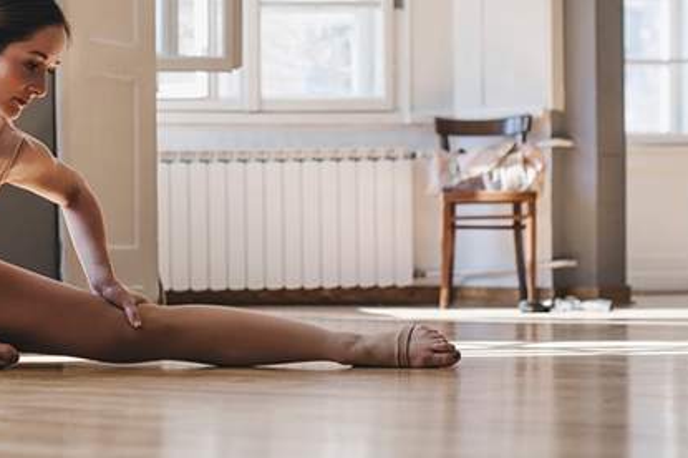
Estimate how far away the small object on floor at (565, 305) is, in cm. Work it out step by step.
Edges: (518, 306), (613, 304)
Physical size ~ 35.3 cm
Size in the image = sqrt((613 - 518)**2 + (306 - 304)**2) = 95 px
Focal length ~ 1950 px
Distance = focal length * physical size / size in the image = 1950 * 35.3 / 95 = 724.6 cm
